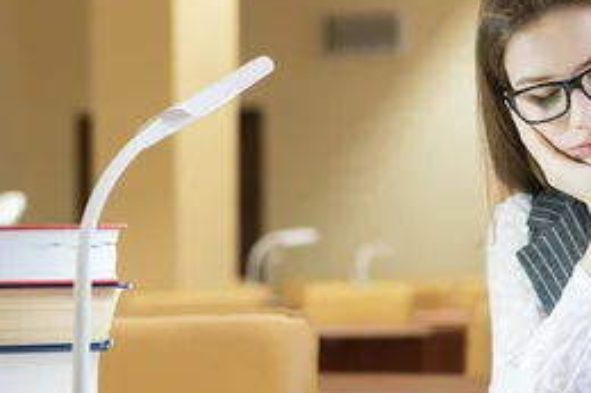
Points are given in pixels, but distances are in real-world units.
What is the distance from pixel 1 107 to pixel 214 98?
1196 centimetres

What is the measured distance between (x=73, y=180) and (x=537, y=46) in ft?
38.5

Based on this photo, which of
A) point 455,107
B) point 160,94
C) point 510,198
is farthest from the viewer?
point 455,107

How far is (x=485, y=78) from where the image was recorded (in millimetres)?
2025

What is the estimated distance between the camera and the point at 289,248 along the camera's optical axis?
12863 millimetres

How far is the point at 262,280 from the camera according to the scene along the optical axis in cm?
1290

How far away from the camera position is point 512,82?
1898mm

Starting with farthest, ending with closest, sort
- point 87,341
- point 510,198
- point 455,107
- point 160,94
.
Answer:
point 455,107 > point 160,94 > point 510,198 > point 87,341

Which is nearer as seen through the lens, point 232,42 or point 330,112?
point 232,42

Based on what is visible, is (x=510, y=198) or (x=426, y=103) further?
(x=426, y=103)

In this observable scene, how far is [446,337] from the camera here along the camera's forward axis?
20.0ft

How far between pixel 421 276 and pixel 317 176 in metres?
1.12

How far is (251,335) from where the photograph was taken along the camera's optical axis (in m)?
2.30

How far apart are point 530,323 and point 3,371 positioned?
1.94ft

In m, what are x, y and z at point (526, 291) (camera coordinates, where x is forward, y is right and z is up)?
(2.03, 0.26, -0.11)

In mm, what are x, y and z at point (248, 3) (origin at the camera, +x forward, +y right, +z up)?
(13042, -333, 1376)

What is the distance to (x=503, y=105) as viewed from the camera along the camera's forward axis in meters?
2.07

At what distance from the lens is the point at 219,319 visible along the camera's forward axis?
234 centimetres

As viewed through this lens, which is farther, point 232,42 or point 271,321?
point 232,42

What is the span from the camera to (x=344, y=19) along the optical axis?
1268cm

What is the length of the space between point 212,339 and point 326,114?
34.3ft

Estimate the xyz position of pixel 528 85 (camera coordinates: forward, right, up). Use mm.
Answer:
(1852, 237, 113)

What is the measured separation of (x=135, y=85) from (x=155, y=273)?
0.89m
